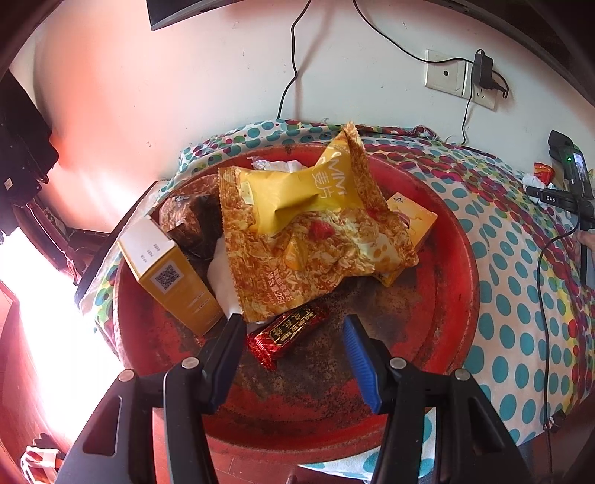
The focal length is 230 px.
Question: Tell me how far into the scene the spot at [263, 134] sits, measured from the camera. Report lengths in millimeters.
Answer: The depth of the spot at [263, 134] is 400 mm.

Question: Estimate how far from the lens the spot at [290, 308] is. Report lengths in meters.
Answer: From the viewpoint of this photo, the spot at [290, 308] is 0.135 m away.

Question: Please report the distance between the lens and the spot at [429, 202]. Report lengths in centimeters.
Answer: The depth of the spot at [429, 202] is 19.7 cm.

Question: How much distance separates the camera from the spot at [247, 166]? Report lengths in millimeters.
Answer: The spot at [247, 166] has a depth from the camera of 270 mm.

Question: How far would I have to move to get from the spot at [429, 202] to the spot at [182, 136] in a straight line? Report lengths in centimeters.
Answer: In the real scene, the spot at [429, 202] and the spot at [182, 136] are separated by 60.5 cm, point to point.

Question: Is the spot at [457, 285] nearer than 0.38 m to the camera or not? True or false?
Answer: True.

